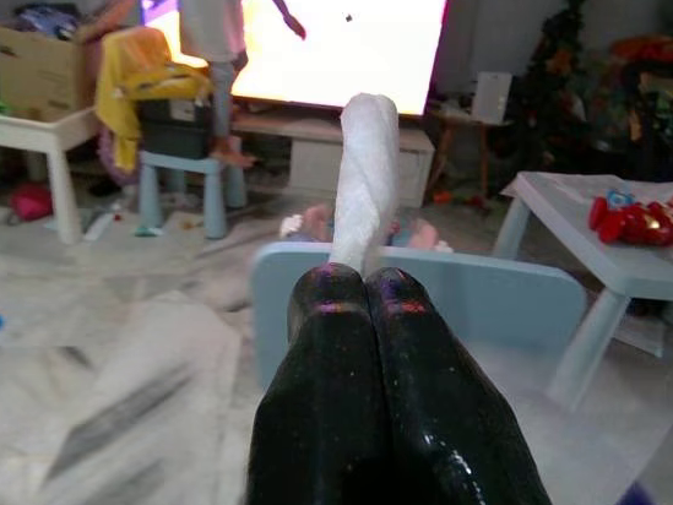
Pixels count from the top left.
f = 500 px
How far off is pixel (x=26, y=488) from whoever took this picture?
90.8 centimeters.

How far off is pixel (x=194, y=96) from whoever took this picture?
145.7 centimeters.

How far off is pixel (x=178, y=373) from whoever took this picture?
117.6 centimeters.

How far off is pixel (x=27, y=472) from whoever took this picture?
93.0 centimeters.

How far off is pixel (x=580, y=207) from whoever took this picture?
118.0 centimeters.

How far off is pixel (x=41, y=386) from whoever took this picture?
109.2 centimeters.

